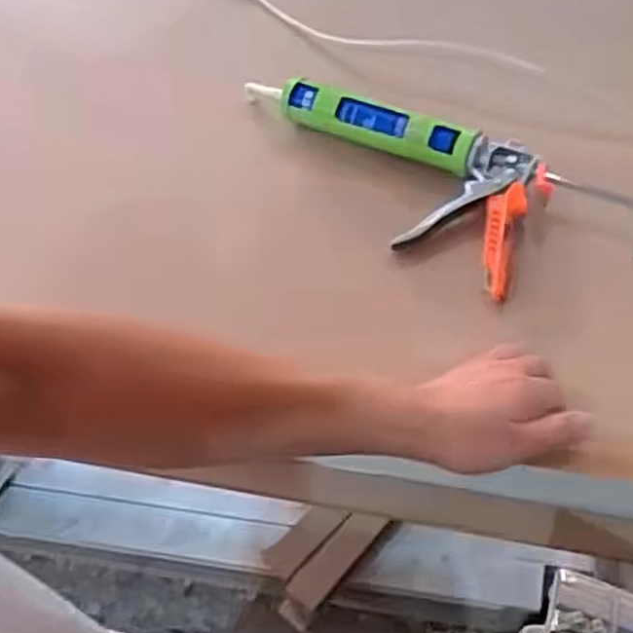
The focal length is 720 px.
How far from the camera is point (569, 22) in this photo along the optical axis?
78.9cm

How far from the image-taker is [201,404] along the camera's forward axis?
46.7 centimetres

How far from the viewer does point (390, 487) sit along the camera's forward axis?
1.973 feet

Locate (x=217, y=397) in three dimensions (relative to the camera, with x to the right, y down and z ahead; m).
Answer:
(-0.052, 0.047, 0.468)

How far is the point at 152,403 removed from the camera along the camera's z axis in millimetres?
460

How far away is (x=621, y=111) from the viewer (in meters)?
0.77

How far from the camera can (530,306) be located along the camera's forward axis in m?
0.71

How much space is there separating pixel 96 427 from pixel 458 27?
0.66 m

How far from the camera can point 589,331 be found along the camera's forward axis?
0.69 metres

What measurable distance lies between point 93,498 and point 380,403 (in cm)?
116.0

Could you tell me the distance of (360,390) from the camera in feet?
1.56

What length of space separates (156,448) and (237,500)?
1017mm

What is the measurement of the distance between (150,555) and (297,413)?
1077 millimetres

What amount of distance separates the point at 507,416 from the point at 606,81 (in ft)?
1.51

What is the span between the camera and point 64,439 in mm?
452

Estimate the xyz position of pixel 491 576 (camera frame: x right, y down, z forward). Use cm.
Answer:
(31.5, 44.6, 125.8)

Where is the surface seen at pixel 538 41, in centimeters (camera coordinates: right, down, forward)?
(26.6, -33.0, 80.1)

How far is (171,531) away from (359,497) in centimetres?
92.1
